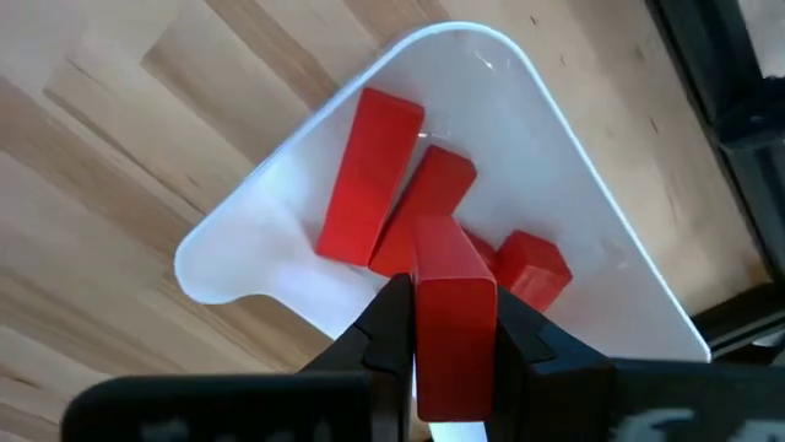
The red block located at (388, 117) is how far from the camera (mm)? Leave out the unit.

176

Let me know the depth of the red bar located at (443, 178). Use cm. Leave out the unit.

19.6

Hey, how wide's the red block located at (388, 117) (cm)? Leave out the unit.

2.9

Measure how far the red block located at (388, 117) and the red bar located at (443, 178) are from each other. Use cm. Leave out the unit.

4.2

